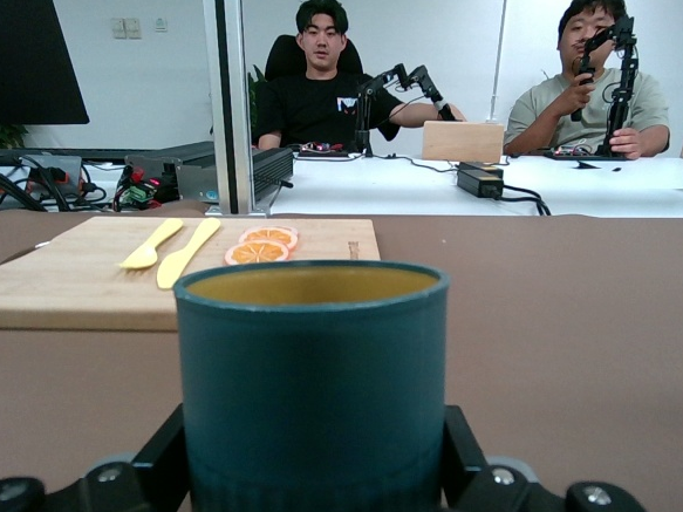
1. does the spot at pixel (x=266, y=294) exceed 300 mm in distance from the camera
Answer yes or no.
no
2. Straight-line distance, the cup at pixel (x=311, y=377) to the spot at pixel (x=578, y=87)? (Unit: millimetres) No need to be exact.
1425 mm
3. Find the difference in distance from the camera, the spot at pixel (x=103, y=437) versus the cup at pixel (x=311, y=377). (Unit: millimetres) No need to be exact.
122 mm
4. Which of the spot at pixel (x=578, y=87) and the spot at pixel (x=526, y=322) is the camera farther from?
the spot at pixel (x=578, y=87)
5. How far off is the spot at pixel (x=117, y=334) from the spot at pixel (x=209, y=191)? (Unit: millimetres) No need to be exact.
424 mm
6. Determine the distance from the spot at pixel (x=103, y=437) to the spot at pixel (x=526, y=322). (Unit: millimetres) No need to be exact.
277 mm
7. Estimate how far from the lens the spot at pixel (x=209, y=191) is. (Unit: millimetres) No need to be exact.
703 mm
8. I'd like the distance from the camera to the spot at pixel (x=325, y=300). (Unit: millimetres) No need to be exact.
159 mm
